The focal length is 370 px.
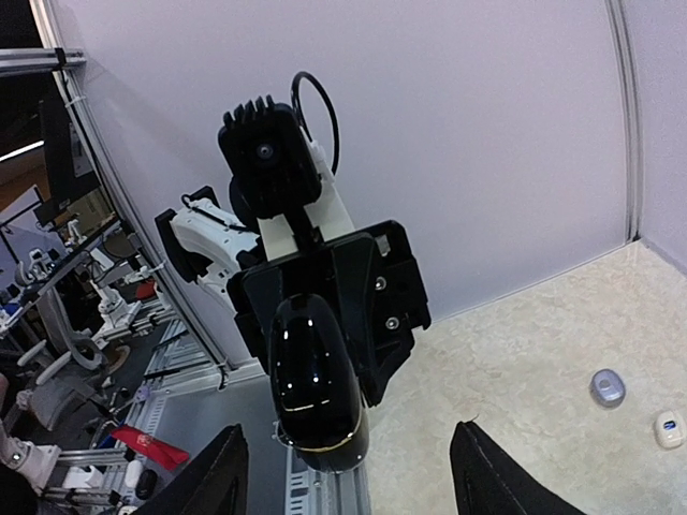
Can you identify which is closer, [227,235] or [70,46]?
[227,235]

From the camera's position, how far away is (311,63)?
0.527m

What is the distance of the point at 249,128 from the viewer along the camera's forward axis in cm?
14.5

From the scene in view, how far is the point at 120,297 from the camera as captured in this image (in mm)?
1171

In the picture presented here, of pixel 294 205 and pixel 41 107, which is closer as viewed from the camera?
pixel 294 205

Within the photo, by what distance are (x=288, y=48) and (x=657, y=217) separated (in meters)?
0.829

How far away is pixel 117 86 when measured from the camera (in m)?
0.506

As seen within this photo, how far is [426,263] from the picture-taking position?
2.314 ft

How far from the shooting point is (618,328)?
1.659 feet

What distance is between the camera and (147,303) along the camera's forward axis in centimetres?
125.3

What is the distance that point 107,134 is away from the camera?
542mm

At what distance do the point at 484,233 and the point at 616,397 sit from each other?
0.398 meters

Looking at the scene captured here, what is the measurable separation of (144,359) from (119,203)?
242.9 centimetres

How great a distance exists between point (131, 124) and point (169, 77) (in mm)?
109

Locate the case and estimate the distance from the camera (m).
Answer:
[313, 380], 0.084 m

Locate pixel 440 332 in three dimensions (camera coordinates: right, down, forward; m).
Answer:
(0.185, 0.146, 0.682)

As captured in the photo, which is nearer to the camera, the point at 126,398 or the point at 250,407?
the point at 250,407

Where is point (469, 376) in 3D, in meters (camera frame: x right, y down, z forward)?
(0.208, 0.199, 0.565)
